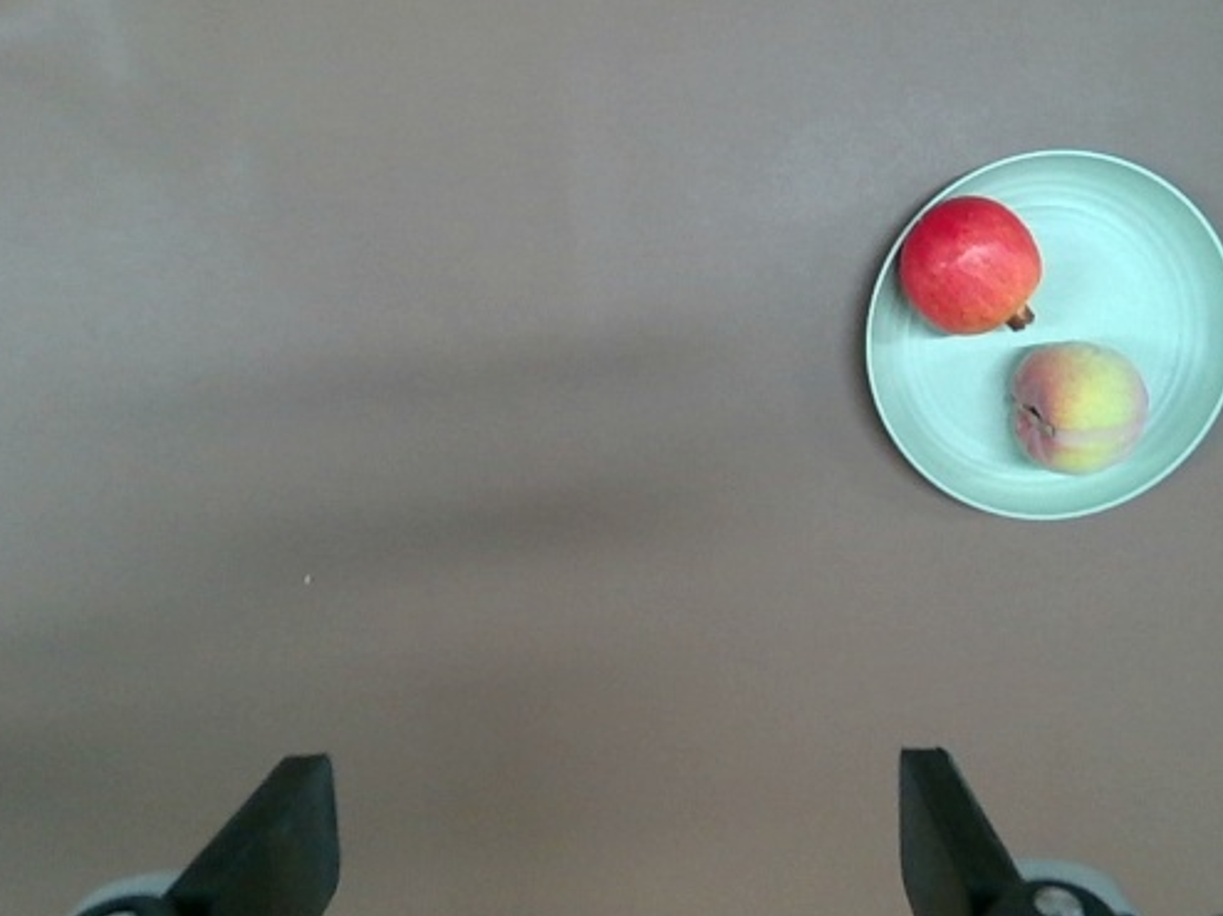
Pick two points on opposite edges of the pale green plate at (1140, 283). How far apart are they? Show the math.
Real size ≈ 22.5 cm
Opposite edges: (1053, 152), (1053, 518)
Apparent size = 518 − 152 = 366 px
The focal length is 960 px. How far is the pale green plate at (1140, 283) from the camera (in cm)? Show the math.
Distance = focal length × real size ÷ apparent size = 960 × 22.5 ÷ 366 = 59.0 cm
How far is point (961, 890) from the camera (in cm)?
11.4
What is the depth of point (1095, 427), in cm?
54.1
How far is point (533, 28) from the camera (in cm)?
58.8
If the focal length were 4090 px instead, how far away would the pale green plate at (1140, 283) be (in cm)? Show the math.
Distance = focal length × real size ÷ apparent size = 4090 × 22.5 ÷ 366 = 251.4 cm
